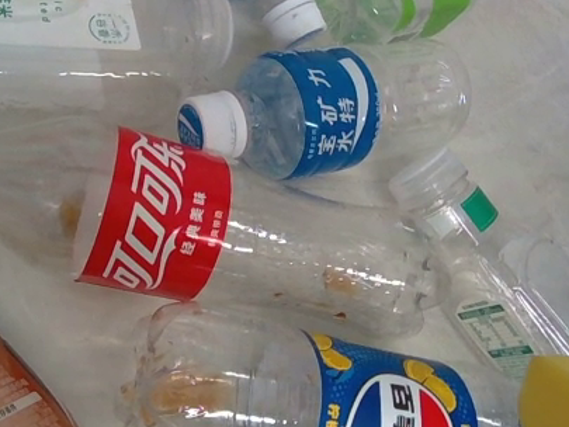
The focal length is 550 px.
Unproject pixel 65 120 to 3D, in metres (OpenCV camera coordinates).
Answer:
(-0.088, -0.038, 0.214)

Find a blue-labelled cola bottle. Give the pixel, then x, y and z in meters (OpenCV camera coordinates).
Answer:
(388, 416), at (0.039, 0.076, 0.216)

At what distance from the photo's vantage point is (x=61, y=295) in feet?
0.735

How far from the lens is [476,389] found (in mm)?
251

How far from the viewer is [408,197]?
0.993ft

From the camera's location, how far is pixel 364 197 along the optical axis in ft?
1.070

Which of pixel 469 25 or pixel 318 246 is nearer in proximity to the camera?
pixel 318 246

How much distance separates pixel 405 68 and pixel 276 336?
0.510ft

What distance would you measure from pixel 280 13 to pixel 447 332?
0.203 metres

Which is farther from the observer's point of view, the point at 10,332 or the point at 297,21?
the point at 297,21

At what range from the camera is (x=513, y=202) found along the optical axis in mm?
395

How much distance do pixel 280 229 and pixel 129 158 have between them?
0.067m

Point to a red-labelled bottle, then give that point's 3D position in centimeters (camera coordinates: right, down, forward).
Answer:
[151, 211], at (-4.7, -0.1, 19.1)

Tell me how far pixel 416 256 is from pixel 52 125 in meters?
0.175

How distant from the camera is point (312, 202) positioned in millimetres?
244

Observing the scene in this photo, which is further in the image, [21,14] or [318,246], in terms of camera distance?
[318,246]

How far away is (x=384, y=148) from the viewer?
0.286m

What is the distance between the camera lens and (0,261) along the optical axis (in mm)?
216

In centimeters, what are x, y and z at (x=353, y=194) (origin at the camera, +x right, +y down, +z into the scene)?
(3.9, -1.1, 32.3)
